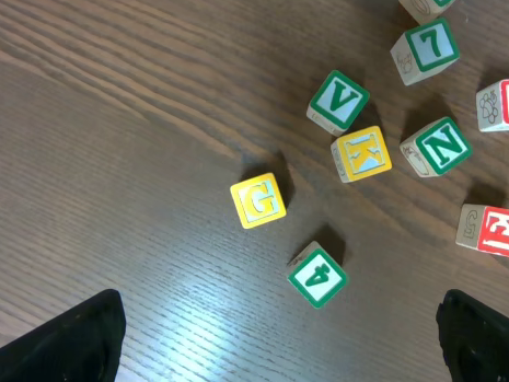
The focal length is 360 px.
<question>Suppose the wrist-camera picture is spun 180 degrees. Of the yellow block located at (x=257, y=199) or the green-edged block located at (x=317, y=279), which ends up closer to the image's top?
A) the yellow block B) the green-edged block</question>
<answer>B</answer>
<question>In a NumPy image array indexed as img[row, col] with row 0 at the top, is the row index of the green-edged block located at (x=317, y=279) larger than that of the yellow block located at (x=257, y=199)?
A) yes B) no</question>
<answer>A</answer>
